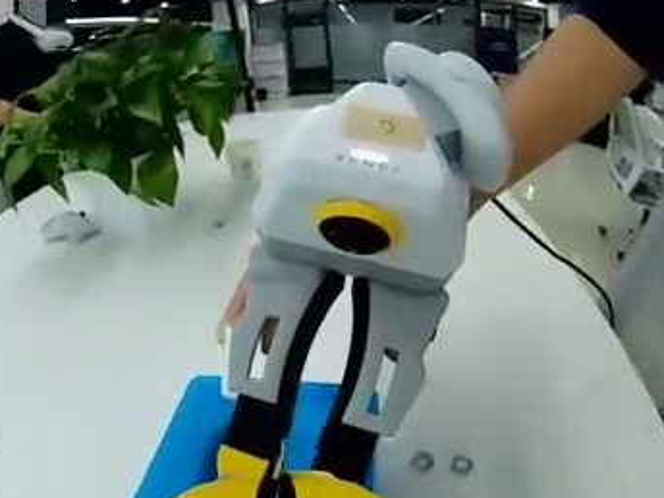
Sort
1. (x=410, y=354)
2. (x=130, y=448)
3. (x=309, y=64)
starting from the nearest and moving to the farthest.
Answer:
(x=410, y=354), (x=130, y=448), (x=309, y=64)

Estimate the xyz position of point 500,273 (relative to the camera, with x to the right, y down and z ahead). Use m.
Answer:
(0.201, 0.024, 0.454)

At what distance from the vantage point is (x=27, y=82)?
0.988 metres

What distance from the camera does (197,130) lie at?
55.1cm

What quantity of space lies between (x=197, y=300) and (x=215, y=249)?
0.120m

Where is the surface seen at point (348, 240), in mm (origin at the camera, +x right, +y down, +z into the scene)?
(5, -3, 133)

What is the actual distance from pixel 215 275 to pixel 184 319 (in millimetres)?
90

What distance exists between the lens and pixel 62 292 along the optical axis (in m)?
0.448

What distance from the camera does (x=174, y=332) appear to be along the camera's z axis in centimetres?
37.5

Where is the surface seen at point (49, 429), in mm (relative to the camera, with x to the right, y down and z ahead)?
(-230, 146, 252)

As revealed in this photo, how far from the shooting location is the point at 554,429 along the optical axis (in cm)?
25.4

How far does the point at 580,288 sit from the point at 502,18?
6.413 metres

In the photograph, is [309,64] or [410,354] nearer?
[410,354]

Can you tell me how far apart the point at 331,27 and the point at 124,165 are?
20.329ft

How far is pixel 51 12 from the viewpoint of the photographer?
100.6 cm

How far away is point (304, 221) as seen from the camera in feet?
0.437

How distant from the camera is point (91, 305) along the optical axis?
1.376ft

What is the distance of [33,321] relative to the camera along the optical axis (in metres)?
0.390

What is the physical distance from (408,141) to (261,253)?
0.082 metres

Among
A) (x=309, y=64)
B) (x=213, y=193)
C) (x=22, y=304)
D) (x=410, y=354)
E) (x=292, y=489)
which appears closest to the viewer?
(x=292, y=489)

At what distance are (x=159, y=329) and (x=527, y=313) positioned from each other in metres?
0.379

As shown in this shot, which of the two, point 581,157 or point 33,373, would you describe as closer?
point 33,373

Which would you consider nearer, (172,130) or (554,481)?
(554,481)
